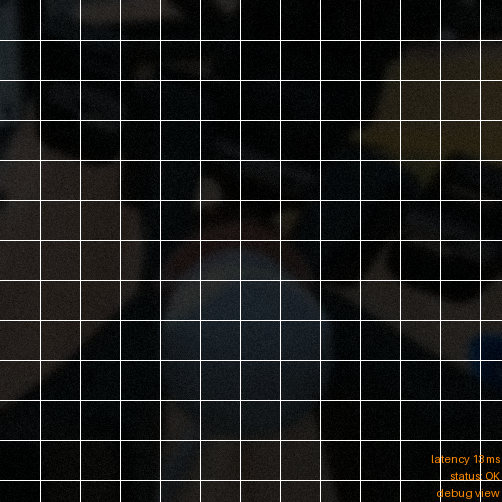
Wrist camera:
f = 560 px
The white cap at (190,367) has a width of 3 centimetres.
